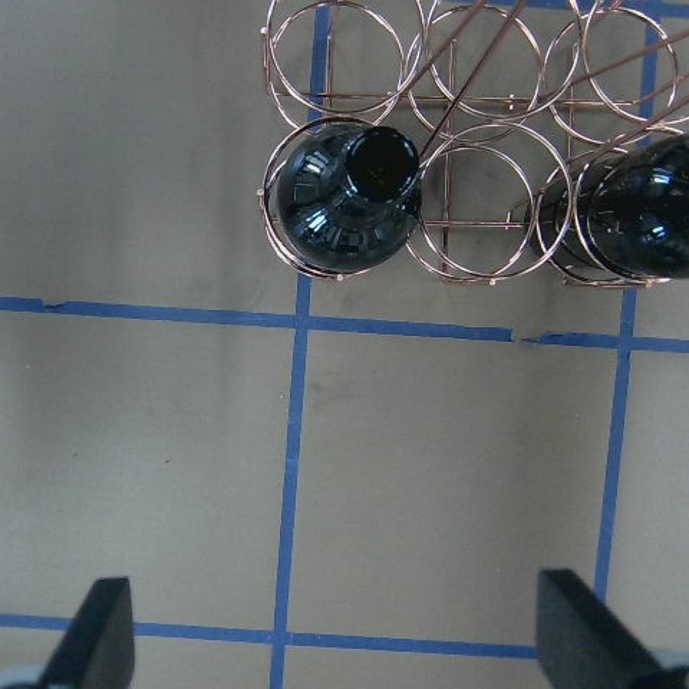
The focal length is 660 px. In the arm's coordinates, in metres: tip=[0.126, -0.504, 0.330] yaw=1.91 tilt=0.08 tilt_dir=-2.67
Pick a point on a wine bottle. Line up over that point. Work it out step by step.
Wine bottle: pixel (349, 185)
Going straight down, the gripper lands at: (303, 419)
Error right in the picture ≈ 0.012 m
Error up in the picture ≈ 0.113 m
Picture right, in the arm's axes = (cos(yaw), sin(yaw)) = (cos(1.91), sin(1.91)) = (-0.333, 0.943)
Picture up, in the arm's axes = (-sin(yaw), cos(yaw)) = (-0.943, -0.333)
Move = error right × picture right + error up × picture up = 0.012 × (-0.333, 0.943) + 0.113 × (-0.943, -0.333) = (-0.111, -0.026) m
New position = tip + move = (0.126, -0.504) + (-0.111, -0.026) = (0.015, -0.530) m
Distance to move = √((-0.111)² + (-0.026)²) = 0.114 m
Lined up before moving (within 0.02 m)? 0.114 ≥ 0.02, so no
